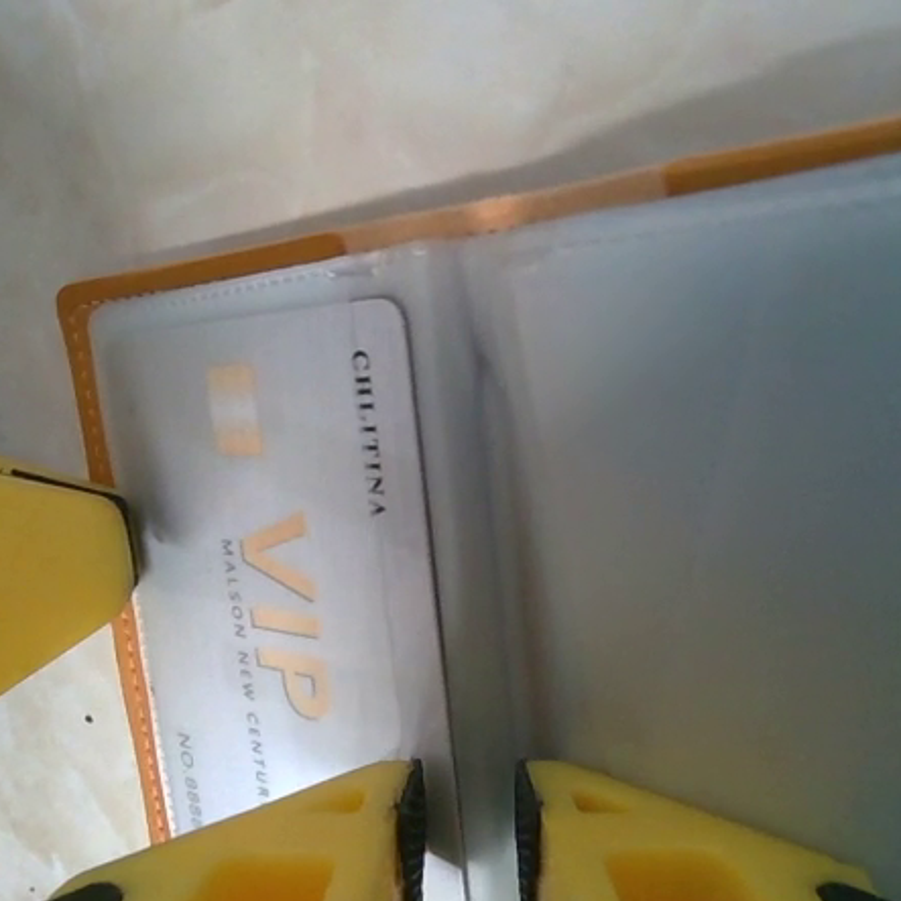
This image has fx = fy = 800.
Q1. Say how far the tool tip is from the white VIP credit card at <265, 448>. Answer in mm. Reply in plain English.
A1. The white VIP credit card at <265, 448> sits 48 mm from the gripper's fingertips.

